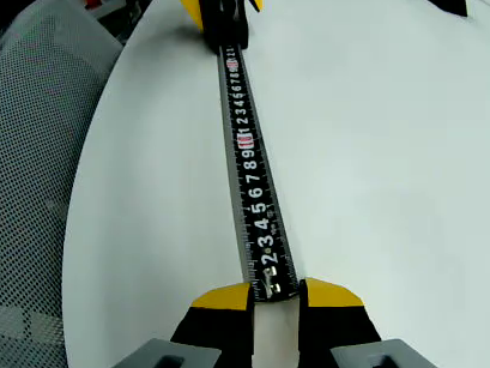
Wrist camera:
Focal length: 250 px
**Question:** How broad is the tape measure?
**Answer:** The span of the tape measure from edge to edge is 2.5 cm.

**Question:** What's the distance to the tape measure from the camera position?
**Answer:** In camera coordinates, the tape measure has a depth of 12.7 cm.

